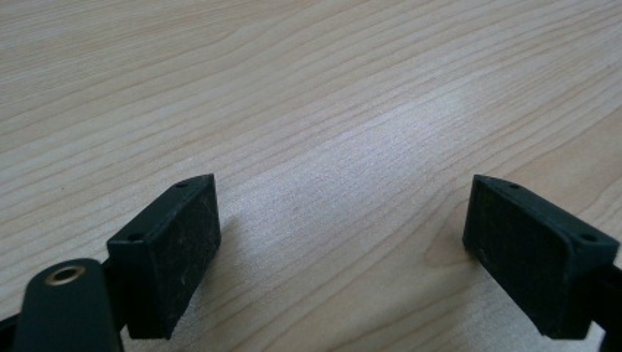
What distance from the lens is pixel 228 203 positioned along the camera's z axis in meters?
0.11

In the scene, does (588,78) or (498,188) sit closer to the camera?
(498,188)

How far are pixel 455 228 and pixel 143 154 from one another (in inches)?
4.54

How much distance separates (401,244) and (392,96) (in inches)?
2.49

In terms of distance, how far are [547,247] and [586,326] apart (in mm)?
16

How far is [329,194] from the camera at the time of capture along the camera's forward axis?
0.11 m

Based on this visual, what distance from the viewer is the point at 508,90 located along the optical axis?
5.30 inches

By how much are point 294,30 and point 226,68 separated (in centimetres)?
3.9

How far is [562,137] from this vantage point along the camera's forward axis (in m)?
0.12

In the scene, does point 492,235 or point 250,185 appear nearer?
point 492,235

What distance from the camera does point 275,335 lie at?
91mm

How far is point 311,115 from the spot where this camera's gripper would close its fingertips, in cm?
3.6

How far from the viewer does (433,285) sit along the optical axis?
9.7 centimetres

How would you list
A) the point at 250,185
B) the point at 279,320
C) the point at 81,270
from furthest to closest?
1. the point at 250,185
2. the point at 279,320
3. the point at 81,270

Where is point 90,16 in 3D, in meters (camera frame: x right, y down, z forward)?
(-0.110, -0.079, 0.157)

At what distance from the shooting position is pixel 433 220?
0.11 m

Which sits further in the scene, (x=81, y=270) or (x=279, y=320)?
(x=279, y=320)

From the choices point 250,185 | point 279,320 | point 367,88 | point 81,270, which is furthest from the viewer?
point 367,88

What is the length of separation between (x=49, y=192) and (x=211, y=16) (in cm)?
10.6

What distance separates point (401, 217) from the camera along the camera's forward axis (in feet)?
0.35

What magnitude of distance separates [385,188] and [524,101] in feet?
0.24

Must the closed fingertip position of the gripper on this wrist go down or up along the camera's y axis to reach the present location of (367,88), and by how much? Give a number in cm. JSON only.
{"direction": "up", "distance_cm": 4.5}

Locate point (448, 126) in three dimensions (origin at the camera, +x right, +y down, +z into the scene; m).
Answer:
(0.054, -0.020, 0.126)

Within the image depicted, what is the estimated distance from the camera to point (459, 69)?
140 millimetres

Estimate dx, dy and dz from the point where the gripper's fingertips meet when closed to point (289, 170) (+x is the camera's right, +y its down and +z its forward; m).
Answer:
(-0.017, -0.009, 0.003)

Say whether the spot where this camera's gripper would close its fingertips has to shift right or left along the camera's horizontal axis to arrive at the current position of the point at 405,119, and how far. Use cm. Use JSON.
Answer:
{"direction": "right", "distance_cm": 2.8}

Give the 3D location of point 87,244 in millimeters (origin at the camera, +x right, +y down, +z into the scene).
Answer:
(-73, 22, 103)
